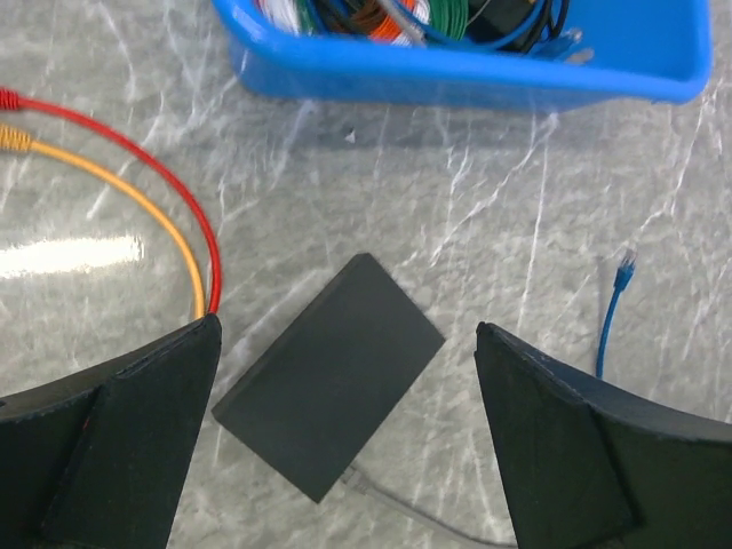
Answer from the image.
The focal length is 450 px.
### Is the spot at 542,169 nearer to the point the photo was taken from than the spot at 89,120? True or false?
False.

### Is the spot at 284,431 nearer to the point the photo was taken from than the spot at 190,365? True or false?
False.

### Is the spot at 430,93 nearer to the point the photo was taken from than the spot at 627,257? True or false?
True.

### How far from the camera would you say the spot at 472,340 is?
40.7 cm.

